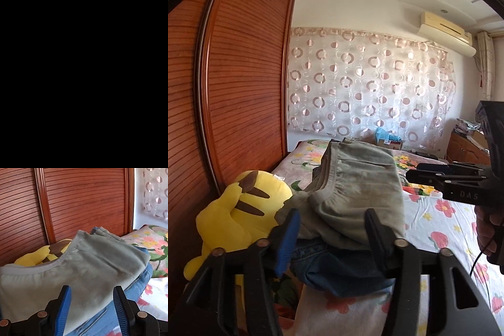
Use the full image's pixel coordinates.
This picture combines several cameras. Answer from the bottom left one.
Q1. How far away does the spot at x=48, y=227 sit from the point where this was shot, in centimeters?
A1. Close to 73.6 centimeters.

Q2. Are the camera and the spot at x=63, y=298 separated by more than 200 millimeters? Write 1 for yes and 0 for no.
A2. 0

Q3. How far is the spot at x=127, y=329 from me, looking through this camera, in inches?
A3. It's about 2.5 inches away.

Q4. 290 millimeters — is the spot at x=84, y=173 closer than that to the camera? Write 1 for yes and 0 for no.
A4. 0

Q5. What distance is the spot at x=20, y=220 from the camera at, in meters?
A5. Its depth is about 0.645 meters.

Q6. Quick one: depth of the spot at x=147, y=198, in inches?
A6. Its depth is about 46.7 inches.

